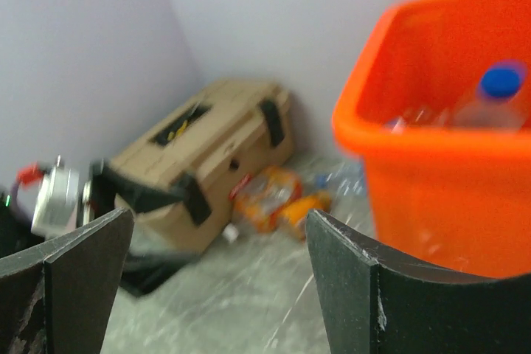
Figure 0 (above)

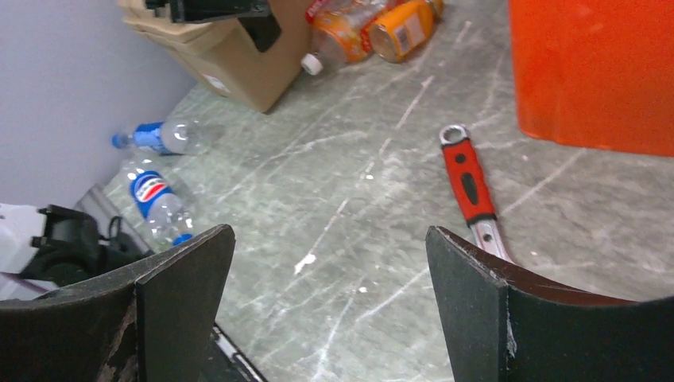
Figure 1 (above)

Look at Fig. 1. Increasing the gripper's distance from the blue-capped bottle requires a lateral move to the right.
